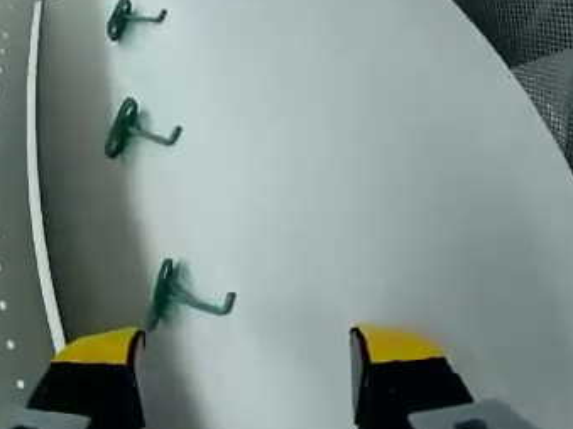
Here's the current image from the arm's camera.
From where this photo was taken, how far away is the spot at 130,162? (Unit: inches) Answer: 8.9
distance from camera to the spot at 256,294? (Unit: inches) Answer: 7.6
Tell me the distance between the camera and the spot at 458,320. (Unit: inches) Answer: 6.7
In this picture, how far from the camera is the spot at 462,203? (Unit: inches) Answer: 7.2
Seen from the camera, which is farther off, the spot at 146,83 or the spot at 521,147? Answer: spot at 146,83
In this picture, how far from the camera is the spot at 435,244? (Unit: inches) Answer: 7.2
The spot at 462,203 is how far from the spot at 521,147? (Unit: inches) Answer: 2.2
